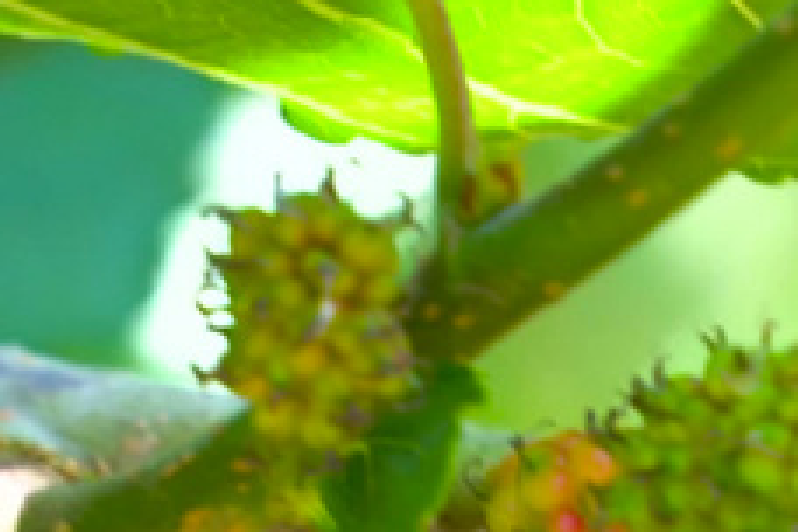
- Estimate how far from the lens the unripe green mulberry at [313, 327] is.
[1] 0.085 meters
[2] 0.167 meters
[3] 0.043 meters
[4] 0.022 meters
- 2
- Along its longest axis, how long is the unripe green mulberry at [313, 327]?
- 0.011 meters
